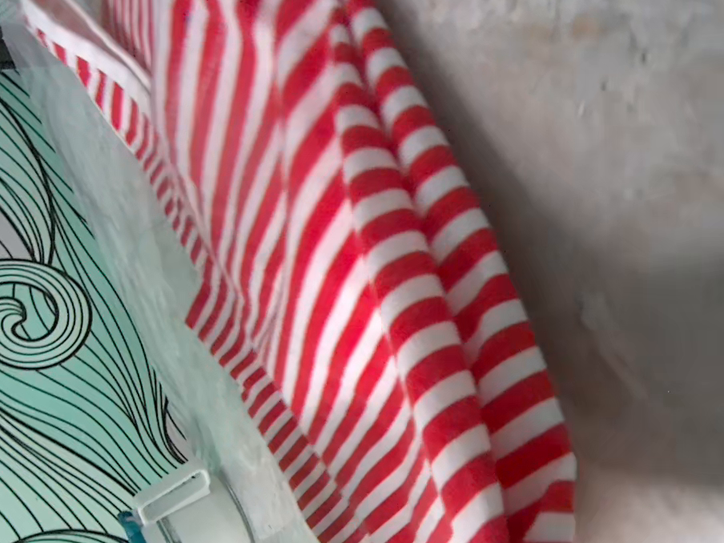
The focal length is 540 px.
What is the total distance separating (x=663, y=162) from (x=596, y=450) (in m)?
0.060

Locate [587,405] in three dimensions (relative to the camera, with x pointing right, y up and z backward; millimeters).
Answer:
(47, -26, -104)

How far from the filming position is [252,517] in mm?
501

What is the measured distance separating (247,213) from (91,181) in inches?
17.44

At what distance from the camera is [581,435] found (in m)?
0.108

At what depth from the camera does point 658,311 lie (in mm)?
83

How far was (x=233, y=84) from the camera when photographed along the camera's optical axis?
0.158 metres

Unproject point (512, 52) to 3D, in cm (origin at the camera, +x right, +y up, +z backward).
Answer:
(2.7, 3.6, -9.7)

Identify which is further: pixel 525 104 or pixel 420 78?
pixel 420 78

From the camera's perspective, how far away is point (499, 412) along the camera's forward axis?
0.104 m

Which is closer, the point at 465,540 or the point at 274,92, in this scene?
the point at 465,540

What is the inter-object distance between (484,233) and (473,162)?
0.56 inches

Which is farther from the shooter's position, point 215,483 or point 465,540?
point 215,483

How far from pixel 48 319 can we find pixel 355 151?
0.684 metres

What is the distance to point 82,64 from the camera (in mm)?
311

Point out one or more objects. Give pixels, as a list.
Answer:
- cloth [394, 335]

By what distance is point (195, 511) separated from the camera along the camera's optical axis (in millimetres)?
517

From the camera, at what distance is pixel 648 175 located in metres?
0.079
